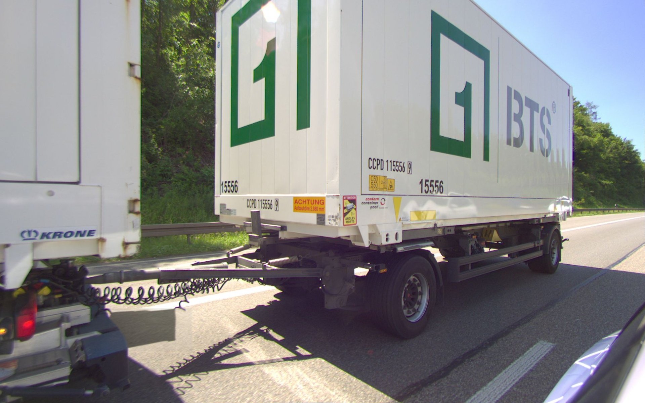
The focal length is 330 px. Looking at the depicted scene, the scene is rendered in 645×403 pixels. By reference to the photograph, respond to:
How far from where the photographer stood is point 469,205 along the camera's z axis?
4259 mm

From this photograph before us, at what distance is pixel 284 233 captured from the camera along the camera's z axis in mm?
3822

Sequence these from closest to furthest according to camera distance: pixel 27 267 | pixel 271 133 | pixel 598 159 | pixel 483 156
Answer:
pixel 271 133 < pixel 483 156 < pixel 27 267 < pixel 598 159

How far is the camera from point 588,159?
79988mm

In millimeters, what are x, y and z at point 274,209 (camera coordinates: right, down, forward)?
(-518, 139, 4013)

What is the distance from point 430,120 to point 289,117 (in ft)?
5.21

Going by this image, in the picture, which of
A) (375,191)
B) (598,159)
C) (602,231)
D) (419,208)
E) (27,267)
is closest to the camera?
(375,191)

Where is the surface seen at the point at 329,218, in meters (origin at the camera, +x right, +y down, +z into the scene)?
(0.11, 0.20, 3.31)

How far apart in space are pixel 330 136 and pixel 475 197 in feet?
7.52

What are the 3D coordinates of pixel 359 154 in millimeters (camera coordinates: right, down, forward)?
(374, -373, 3011)

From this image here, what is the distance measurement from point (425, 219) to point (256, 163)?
2266 mm

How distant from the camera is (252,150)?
455 cm

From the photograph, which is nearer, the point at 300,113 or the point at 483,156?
the point at 300,113

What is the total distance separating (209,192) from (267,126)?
2.34 m

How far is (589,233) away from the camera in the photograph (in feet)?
48.8

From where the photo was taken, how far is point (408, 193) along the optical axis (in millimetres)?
3408

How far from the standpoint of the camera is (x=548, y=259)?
6.75 m

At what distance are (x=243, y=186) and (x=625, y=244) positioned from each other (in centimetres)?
1324

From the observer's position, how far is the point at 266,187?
4262 mm

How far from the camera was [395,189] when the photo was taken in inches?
129

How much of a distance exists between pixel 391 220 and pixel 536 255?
4.31 m

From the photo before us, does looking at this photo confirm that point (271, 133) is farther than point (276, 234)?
Yes
